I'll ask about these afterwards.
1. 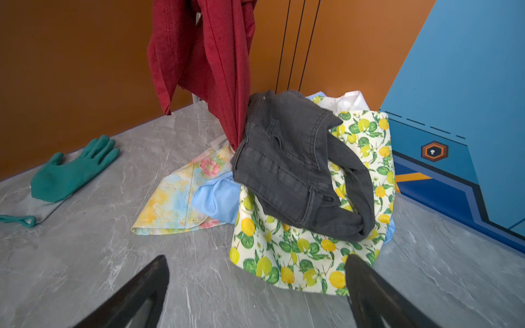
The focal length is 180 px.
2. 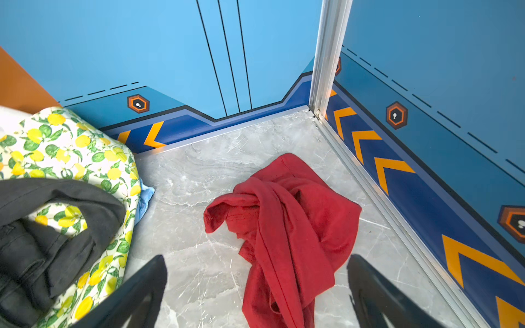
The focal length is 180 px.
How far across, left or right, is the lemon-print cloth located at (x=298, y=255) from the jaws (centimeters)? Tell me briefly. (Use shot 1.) 6.8 cm right, approximately.
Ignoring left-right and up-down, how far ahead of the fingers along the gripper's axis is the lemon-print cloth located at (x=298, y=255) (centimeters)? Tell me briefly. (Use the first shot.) 13.4 cm or so.
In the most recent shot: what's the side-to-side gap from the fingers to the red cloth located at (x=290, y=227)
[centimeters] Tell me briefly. My estimate is 4.6 cm right.
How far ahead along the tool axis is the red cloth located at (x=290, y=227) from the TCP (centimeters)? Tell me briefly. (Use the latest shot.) Approximately 11.7 cm.
